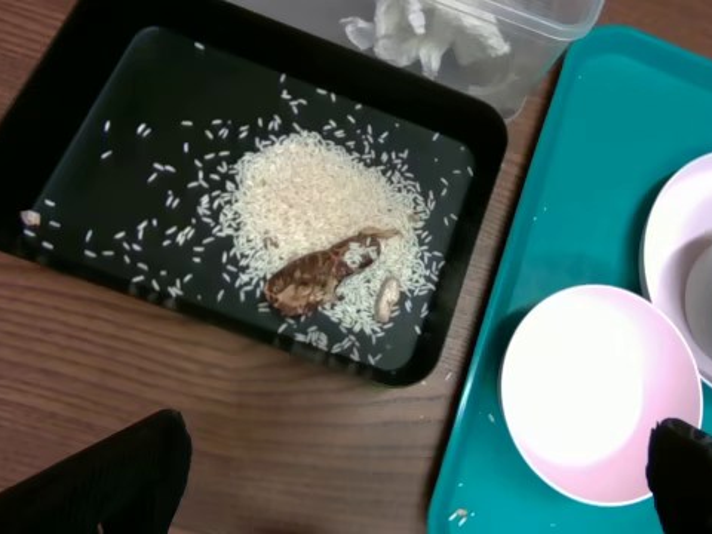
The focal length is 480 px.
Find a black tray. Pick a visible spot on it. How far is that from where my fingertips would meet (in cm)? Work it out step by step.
Where the fingertips would meet: pixel (416, 438), depth ~ 9.5 cm
Black tray: pixel (125, 73), depth ~ 31.2 cm
Ahead = object depth - fingertip depth = 31.2 - 9.5 = 21.7 cm
Right of the fingertips ~ -19.3 cm
Down from the fingertips ~ -16.1 cm
Total distance = sqrt(ahead**2 + right**2 + down**2) = sqrt(21.7**2 + (-19.3)**2 + (-16.1)**2) = 33.2 cm
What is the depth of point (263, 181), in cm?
30.9
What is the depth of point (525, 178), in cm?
32.6
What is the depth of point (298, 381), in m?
0.290
